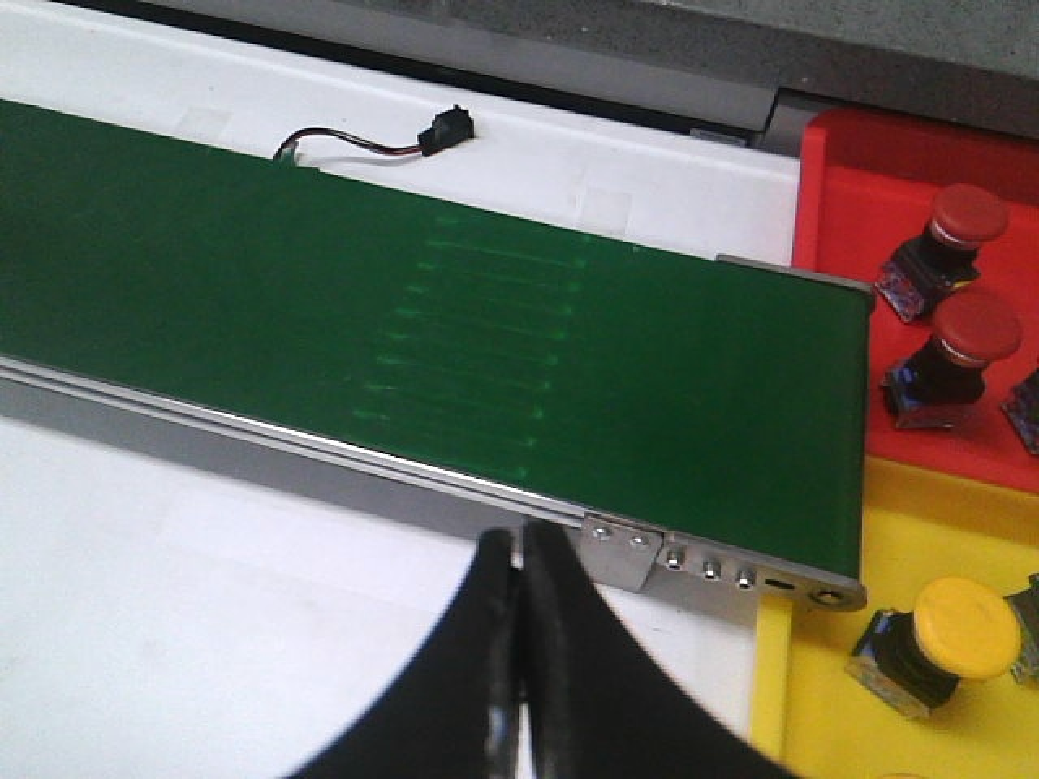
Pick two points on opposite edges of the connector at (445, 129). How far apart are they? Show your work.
Physical size ≈ 3.9 cm
Opposite edges: (418, 142), (470, 118)
Size in pixels = √((470 − 418)² + (142 − 118)²) = 57 px
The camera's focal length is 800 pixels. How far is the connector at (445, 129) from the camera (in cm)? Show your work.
Distance = focal length × physical size / size in pixels = 800 × 3.9 / 57 = 54.7 cm
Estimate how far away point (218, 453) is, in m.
0.413
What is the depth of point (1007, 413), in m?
0.429
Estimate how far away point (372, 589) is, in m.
0.376
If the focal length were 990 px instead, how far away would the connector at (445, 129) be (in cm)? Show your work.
Distance = focal length × physical size / size in pixels = 990 × 3.9 / 57 = 67.7 cm
